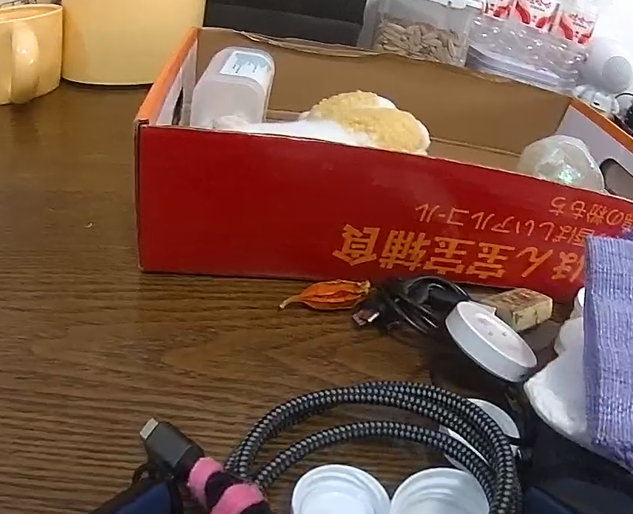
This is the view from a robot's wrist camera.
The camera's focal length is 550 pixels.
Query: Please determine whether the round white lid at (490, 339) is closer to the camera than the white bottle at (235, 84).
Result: yes
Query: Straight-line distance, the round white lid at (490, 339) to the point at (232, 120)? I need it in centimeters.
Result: Approximately 17.5 centimeters.
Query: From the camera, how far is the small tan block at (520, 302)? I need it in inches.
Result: Around 9.8 inches.
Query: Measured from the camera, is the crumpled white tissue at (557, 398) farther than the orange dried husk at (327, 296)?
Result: no
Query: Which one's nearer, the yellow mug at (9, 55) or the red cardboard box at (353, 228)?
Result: The nearer one is the red cardboard box.
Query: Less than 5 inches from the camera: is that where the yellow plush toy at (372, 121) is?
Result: no
